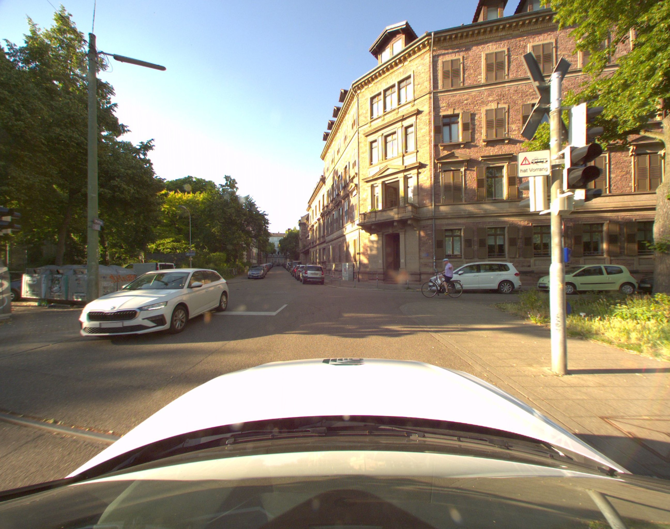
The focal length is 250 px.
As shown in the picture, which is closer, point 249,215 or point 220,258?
point 220,258

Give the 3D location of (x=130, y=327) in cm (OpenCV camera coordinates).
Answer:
(-468, 142, 562)

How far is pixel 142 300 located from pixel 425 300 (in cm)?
854

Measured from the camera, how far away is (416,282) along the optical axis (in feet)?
57.3

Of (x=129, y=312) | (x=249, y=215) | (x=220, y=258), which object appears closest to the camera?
(x=129, y=312)

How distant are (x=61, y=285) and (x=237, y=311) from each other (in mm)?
8307

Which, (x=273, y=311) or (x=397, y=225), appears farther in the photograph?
(x=397, y=225)

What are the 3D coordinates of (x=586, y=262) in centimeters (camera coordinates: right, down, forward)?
(1234, -3, 1254)

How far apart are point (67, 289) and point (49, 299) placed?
4.02 feet

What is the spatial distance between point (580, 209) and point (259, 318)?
19566 mm

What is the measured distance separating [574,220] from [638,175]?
4.07 m

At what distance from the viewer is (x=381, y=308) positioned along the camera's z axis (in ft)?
25.6

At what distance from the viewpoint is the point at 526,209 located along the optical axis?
624 inches

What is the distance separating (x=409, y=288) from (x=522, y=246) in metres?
7.95

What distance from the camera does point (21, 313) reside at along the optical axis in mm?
7552

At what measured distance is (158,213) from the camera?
17.4 metres

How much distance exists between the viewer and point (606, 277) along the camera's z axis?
11.9 m

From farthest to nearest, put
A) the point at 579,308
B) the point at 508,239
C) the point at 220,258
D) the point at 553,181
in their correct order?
1. the point at 220,258
2. the point at 508,239
3. the point at 579,308
4. the point at 553,181

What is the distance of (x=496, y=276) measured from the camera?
1274 cm

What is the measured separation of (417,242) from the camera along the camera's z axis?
17.8 m

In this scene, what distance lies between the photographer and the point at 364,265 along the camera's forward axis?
69.7 feet

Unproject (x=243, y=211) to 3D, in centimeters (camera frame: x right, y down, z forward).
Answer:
(-1338, -716, 3497)

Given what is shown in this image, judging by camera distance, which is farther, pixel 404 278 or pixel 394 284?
pixel 404 278
